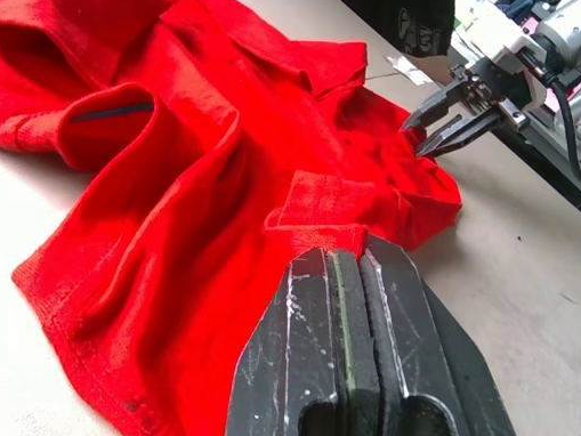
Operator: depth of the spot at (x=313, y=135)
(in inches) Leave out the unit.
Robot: 11.4
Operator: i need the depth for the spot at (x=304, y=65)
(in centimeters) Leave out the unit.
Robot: 35.5
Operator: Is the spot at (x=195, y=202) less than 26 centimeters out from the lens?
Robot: Yes
